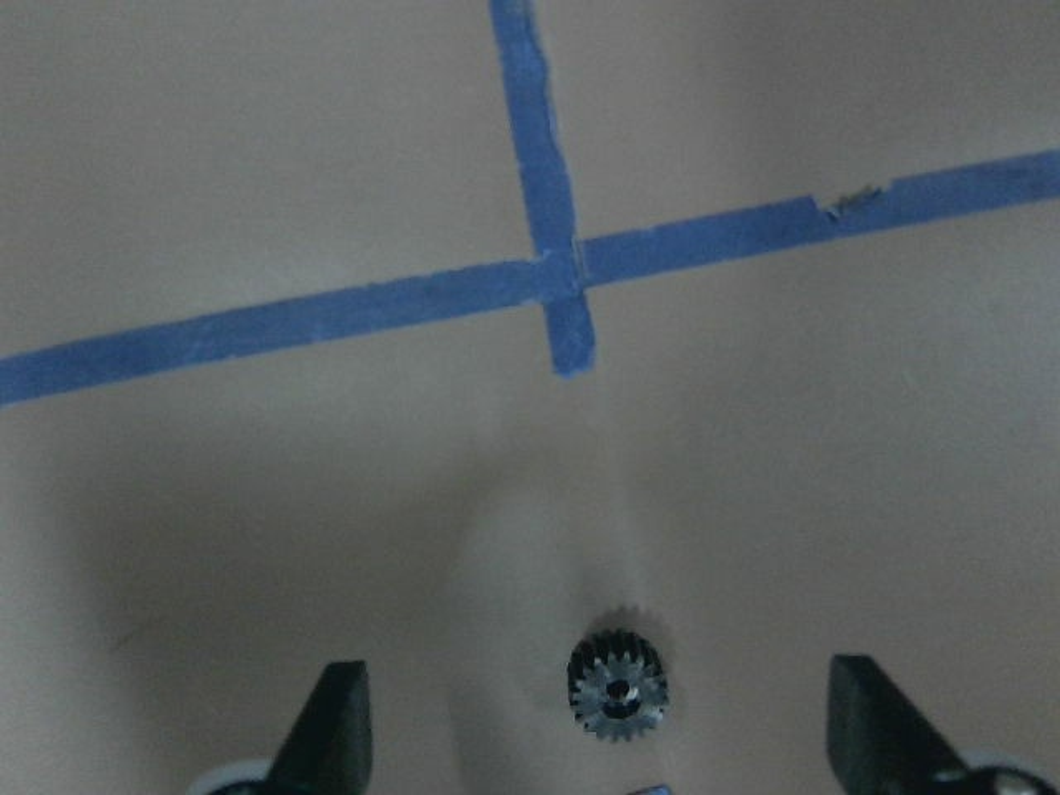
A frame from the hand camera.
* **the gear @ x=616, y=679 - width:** 21 millimetres
